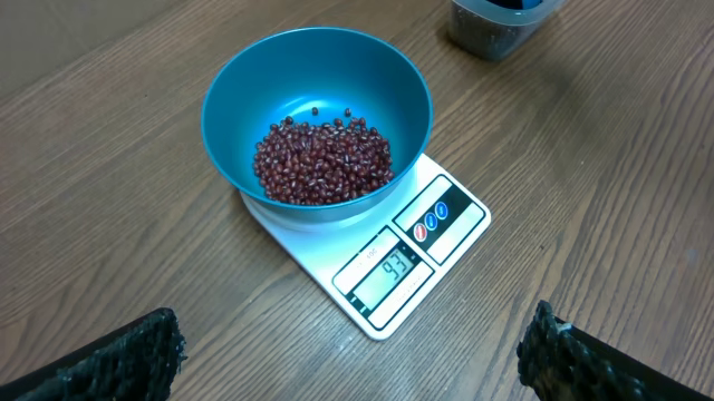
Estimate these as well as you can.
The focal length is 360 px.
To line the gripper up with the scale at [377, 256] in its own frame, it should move 1.6cm right and 9.9cm down.
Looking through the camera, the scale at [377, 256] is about 29.7cm away.
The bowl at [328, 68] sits 32.5cm from the camera.
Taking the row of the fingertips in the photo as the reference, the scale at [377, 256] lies above it.
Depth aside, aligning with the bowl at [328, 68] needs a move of 2.7cm left and 3.6cm up.
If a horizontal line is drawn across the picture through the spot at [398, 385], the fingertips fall above it.
